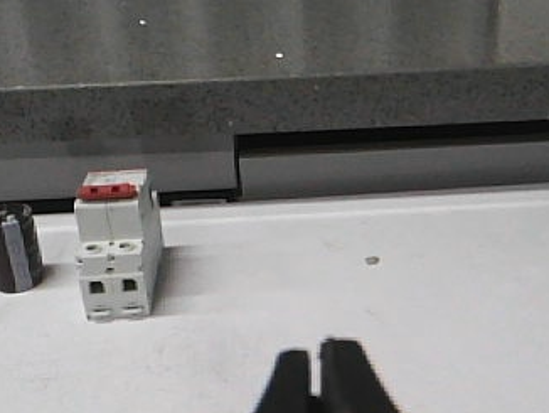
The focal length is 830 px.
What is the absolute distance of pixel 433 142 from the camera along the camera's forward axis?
0.588m

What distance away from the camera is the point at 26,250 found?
1.622 feet

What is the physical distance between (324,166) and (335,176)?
0.039ft

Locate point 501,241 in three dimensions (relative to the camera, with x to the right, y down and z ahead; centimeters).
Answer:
(14.4, 2.2, 52.1)

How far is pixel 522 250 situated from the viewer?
0.509 m

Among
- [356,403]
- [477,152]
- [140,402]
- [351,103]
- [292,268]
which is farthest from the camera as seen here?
[477,152]

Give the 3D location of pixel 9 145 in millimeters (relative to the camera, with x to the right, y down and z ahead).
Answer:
(-178, -41, 569)

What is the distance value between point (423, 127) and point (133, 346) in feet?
0.890

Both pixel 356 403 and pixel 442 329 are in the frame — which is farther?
pixel 442 329

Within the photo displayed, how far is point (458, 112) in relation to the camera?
1.811 feet

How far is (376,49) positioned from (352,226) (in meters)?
0.133

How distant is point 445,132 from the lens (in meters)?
0.596

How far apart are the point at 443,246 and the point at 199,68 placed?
0.669ft

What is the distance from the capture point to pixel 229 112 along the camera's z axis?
552 millimetres

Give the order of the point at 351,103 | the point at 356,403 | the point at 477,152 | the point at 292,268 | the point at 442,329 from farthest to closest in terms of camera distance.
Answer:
the point at 477,152 > the point at 351,103 > the point at 292,268 > the point at 442,329 > the point at 356,403

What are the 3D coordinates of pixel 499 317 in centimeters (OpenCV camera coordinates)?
(12.3, 6.1, 45.0)

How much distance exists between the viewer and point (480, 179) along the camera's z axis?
0.596 metres

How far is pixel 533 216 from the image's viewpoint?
1.797 feet

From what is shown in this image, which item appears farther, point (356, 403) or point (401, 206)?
point (401, 206)

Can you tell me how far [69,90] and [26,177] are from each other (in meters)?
0.078

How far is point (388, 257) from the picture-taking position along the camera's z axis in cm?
51.4

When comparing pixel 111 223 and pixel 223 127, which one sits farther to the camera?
pixel 223 127

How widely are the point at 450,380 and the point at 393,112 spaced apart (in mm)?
209
